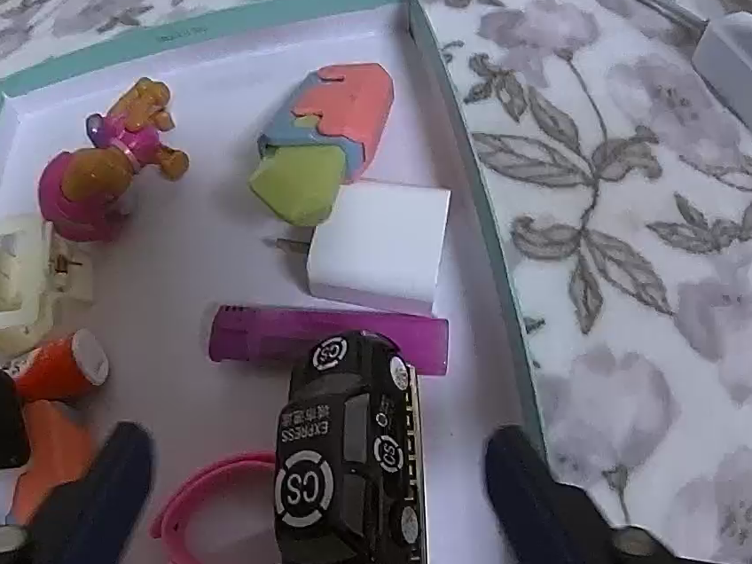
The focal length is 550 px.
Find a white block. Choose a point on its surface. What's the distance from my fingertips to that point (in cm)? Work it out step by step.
Where the fingertips would meet: at (318, 434), depth ~ 12.9 cm
White block: at (379, 243), depth ~ 17.1 cm
Ahead = object depth - fingertip depth = 17.1 - 12.9 = 4.2 cm
Right of the fingertips ~ 2.0 cm
Down from the fingertips ~ -4.9 cm
Distance = sqrt(ahead**2 + right**2 + down**2) = sqrt(4.2**2 + 2.0**2 + (-4.9)**2) = 6.8 cm
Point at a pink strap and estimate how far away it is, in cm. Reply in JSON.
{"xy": [207, 510], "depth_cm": 16.9}
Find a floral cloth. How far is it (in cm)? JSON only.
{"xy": [658, 298], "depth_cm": 17.6}
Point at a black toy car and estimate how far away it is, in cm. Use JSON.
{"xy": [348, 457], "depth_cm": 12.3}
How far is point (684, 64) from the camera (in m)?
0.222
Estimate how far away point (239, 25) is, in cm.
24.5
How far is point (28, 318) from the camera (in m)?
0.186
